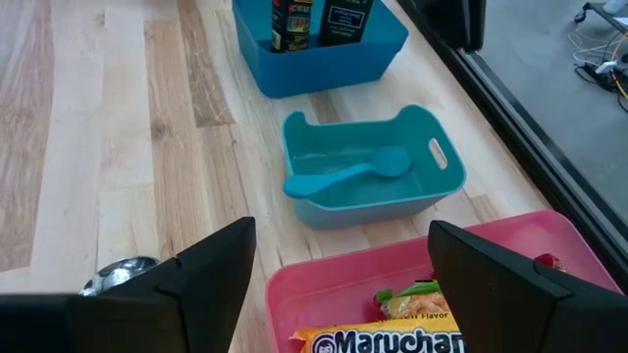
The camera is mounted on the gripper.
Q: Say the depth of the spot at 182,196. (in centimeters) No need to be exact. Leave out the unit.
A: 28
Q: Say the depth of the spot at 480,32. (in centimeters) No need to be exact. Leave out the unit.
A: 22
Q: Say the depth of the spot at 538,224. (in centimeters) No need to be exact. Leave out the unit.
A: 27
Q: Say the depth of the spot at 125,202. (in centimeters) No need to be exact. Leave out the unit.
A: 27
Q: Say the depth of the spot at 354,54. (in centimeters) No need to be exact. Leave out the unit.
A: 36
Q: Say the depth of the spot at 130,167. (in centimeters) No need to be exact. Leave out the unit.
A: 29
